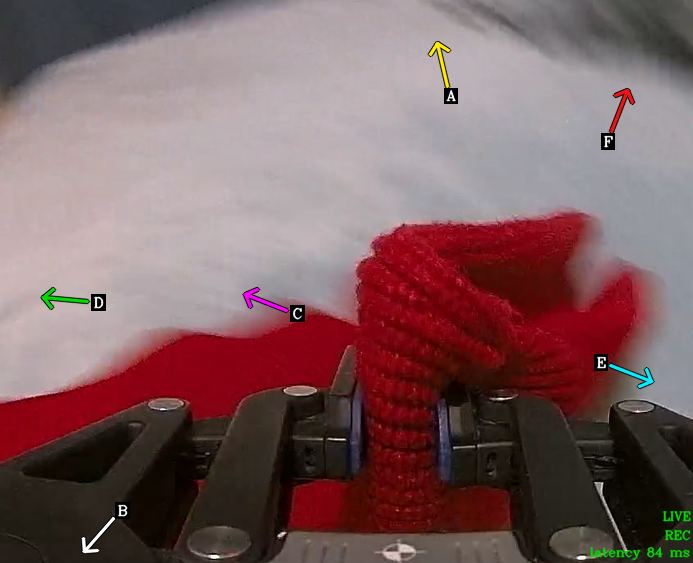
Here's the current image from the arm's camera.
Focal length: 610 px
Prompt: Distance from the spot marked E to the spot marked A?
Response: 580 millimeters

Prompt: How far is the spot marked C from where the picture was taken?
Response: 471 millimeters

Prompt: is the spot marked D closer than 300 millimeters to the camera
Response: no

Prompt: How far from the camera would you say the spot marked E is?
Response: 324 millimeters

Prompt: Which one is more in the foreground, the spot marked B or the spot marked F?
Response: the spot marked B

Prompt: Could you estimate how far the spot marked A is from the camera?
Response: 764 millimeters

